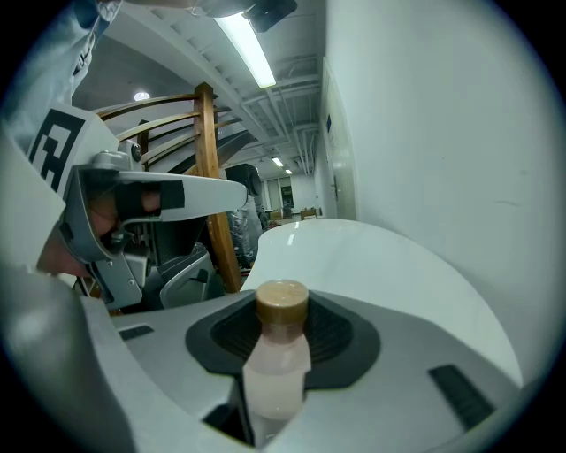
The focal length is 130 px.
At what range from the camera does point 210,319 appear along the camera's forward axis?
0.187ft

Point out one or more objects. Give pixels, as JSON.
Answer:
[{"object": "brown cap", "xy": [282, 303]}]

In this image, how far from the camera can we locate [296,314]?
8.1 cm

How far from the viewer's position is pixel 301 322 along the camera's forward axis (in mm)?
84
